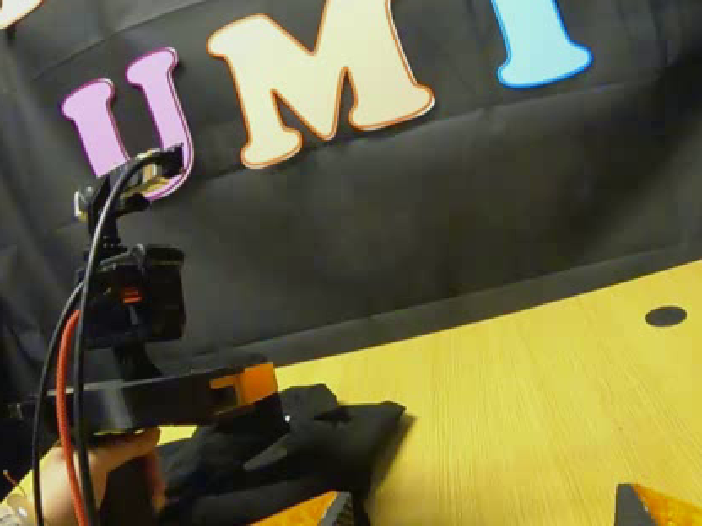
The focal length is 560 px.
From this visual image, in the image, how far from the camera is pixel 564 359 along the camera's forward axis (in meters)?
0.587

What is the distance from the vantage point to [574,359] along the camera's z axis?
58.0 centimetres

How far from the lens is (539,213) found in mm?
933

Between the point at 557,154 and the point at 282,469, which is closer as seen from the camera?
the point at 282,469

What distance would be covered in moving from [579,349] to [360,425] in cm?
27.2

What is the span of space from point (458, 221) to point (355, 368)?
1.220ft

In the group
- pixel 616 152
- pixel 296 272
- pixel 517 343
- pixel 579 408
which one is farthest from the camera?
pixel 296 272

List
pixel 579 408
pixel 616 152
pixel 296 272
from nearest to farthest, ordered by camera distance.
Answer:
1. pixel 579 408
2. pixel 616 152
3. pixel 296 272

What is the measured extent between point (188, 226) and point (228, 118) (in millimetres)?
244

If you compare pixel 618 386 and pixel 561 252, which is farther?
pixel 561 252

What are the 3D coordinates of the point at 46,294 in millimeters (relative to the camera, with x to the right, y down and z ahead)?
(-693, 65, 1115)

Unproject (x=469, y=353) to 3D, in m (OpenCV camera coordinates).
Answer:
(0.149, 0.128, 0.681)

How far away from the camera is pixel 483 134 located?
36.08 inches

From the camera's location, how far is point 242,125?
3.262ft

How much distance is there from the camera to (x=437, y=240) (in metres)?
0.976

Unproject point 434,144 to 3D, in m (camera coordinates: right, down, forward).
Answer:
(0.140, -0.236, 0.938)

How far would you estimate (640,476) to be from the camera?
14.26 inches

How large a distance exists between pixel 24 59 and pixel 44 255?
1.556 feet

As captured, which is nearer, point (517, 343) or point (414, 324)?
point (517, 343)

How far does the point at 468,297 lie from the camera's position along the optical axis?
0.991 m

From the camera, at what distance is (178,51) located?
0.955 m

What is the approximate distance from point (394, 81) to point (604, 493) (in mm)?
814

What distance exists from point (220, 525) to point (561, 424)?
0.329m
